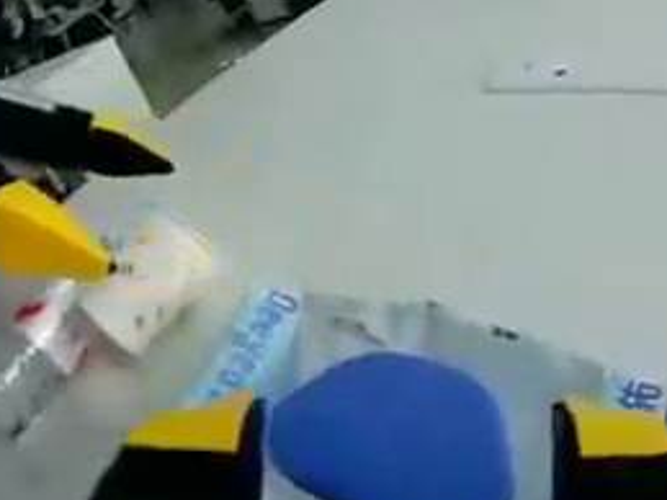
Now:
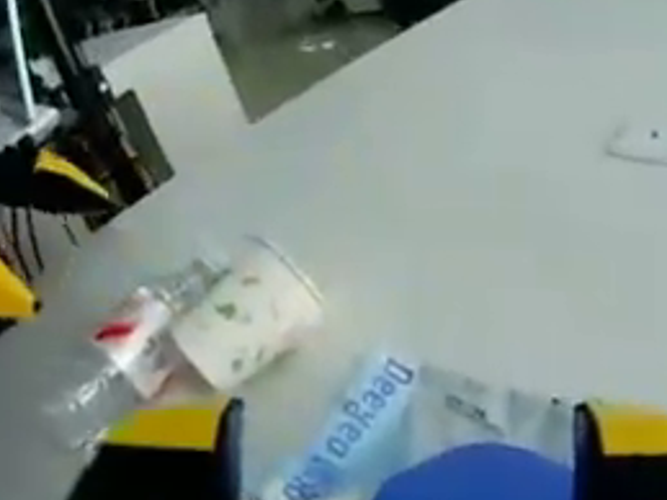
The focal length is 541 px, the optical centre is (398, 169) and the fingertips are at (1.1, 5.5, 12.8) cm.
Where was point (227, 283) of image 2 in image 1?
[124, 247]
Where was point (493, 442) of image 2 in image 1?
[377, 352]
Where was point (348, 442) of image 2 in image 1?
[242, 373]
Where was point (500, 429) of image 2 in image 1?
[383, 339]
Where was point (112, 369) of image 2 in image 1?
[30, 348]
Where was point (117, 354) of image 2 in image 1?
[33, 333]
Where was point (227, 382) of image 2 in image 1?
[136, 342]
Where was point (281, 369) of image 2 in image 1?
[184, 323]
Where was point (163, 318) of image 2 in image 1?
[72, 292]
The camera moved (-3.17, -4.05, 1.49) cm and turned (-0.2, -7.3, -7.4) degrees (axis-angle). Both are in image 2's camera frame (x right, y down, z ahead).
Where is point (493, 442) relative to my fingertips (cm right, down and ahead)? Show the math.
Same point in image 1: (377, 352)
Lens distortion: too large to triangulate
Depth ≈ 21.8 cm
Right of the camera ≈ 4.2 cm
Down from the camera ≈ 12.2 cm
From the fingertips = (right, down, depth) − fingertips = (4.2, 12.2, 21.8) − (1.1, 5.5, 12.8) = (3.1, 6.7, 9.0) cm
Is that point where the fingertips would close? no
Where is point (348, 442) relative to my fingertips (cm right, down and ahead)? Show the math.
Same point in image 1: (242, 373)
Lens distortion: too large to triangulate
Depth ≈ 23.3 cm
Right of the camera ≈ -2.4 cm
Down from the camera ≈ 12.9 cm
From the fingertips = (right, down, depth) − fingertips = (-2.4, 12.9, 23.3) − (1.1, 5.5, 12.8) = (-3.5, 7.4, 10.5) cm
Is that point where the fingertips would close? no
